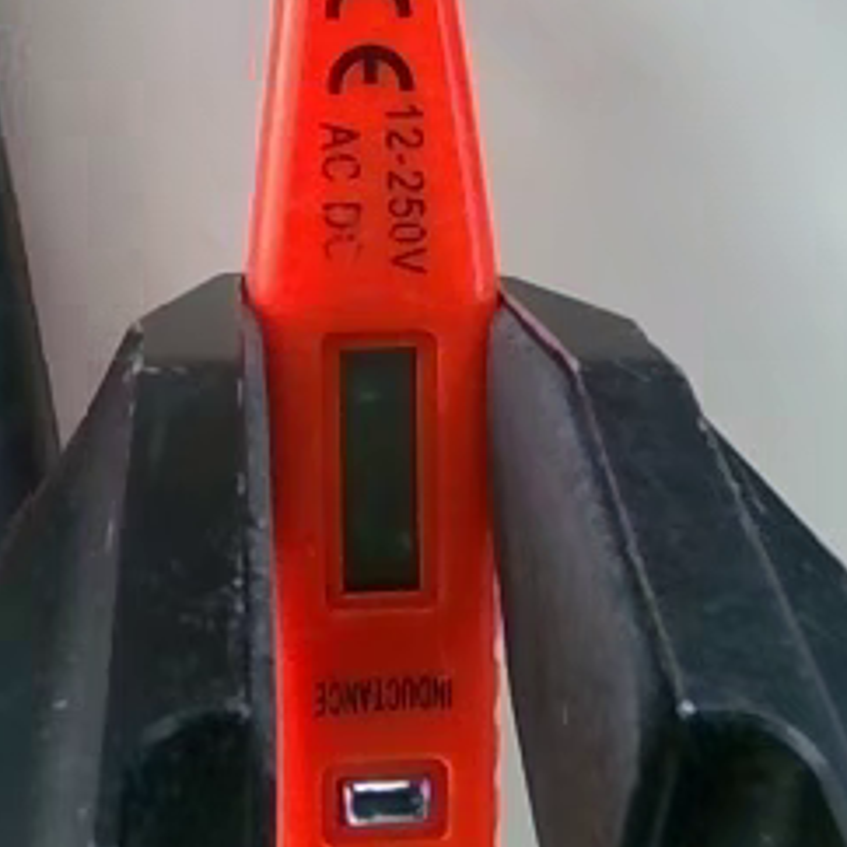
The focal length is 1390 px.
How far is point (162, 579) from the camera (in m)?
0.068
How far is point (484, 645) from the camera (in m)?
0.094
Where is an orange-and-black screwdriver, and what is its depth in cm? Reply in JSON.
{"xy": [369, 257], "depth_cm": 9.1}
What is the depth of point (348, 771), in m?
0.094
